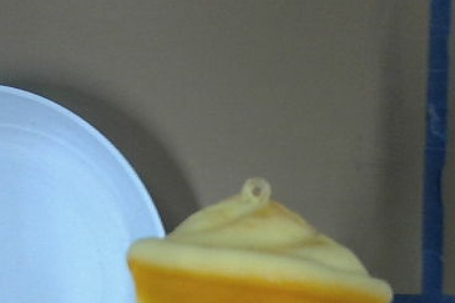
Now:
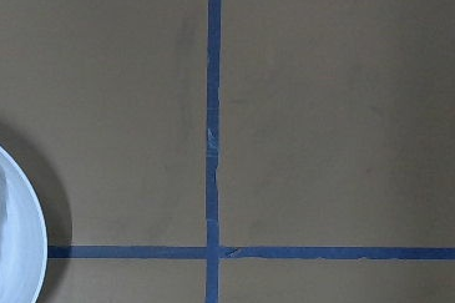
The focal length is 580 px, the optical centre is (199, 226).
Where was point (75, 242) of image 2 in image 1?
hidden
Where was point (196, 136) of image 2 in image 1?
[409, 116]
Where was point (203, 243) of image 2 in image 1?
[417, 289]
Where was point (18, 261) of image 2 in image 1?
out of view
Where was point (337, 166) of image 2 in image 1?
out of view
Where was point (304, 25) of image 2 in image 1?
out of view
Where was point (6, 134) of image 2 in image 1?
[113, 117]
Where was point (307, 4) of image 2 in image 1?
out of view
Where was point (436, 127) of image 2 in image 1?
out of view
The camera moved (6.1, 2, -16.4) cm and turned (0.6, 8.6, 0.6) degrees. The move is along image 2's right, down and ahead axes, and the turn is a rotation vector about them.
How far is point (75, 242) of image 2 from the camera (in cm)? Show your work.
Same point in image 1: hidden, so can't triangulate
Depth by eye ~ 46.7 cm
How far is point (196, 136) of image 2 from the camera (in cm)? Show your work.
Same point in image 1: (409, 116)
Lens distortion: small
Corrected for the turn = (409, 116) rotated by (-0.6, -8.6, -0.6) degrees = (314, 125)
Shift in x = 314 - 196 = 118 px
Pixels from centre = 314 - 199 = 115 px
Depth = (focal length * move right - pixels from centre * move ahead) / shift = (580 * 6.1 - 115 * (-16.4)) / 118 = (3538 - (-1886)) / 118 = 5424 / 118 = 46.0 cm
